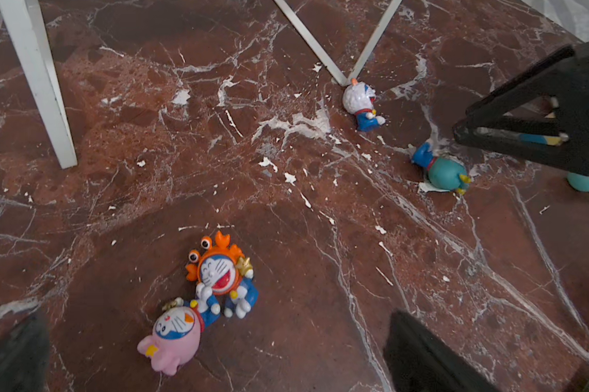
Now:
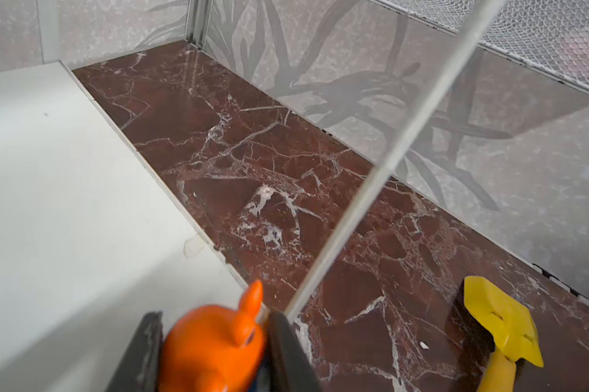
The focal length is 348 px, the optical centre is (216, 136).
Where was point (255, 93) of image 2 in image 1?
out of view
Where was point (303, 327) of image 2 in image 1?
[422, 59]
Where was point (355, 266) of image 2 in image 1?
[472, 43]
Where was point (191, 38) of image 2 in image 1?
out of view
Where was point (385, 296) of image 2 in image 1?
[493, 63]
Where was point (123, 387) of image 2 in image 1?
on the gripper
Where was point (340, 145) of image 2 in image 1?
out of view
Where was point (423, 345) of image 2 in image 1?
hidden
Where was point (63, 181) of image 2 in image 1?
out of view
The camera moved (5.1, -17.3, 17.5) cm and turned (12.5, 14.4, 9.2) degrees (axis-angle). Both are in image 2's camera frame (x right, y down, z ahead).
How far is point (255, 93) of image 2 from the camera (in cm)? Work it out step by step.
Same point in image 1: out of view, so can't triangulate
Depth by eye ~ 57.5 cm
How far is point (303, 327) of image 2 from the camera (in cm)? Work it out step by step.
Same point in image 1: (422, 59)
Lens distortion: small, but non-square pixels can throw off triangulation
Depth by eye ~ 30.1 cm
